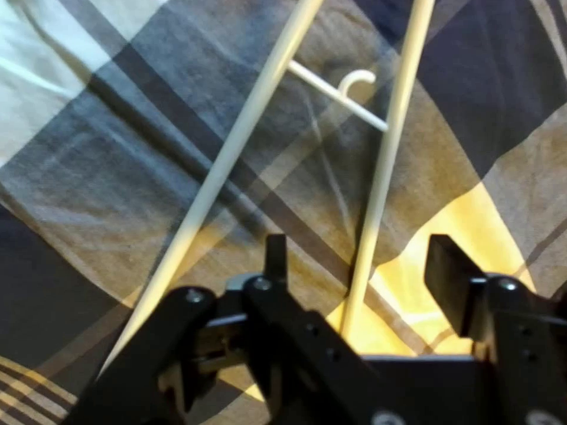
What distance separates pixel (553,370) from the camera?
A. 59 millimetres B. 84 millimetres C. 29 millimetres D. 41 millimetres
B
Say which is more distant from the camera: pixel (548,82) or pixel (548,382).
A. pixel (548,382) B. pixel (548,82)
B
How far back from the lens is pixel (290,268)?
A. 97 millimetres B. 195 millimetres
B
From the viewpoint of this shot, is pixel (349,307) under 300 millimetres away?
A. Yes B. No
A
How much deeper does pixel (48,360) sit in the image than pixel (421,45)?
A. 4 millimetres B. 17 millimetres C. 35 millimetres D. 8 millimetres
C
